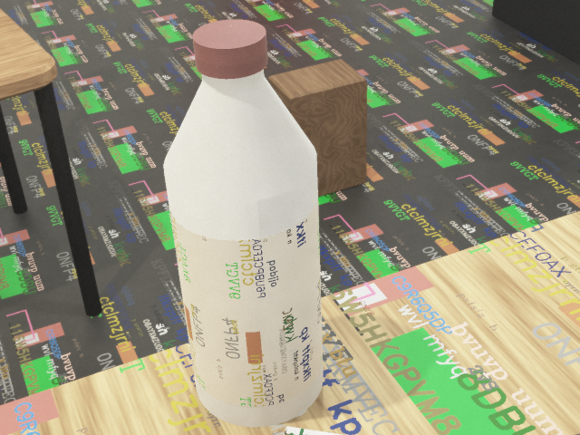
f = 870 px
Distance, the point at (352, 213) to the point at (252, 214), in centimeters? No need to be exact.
Best guess: 134 cm.
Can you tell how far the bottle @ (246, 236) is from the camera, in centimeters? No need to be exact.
Estimated at 37 cm.
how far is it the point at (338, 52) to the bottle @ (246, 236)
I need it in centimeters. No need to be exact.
~200 cm
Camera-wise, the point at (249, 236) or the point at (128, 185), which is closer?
It's the point at (249, 236).
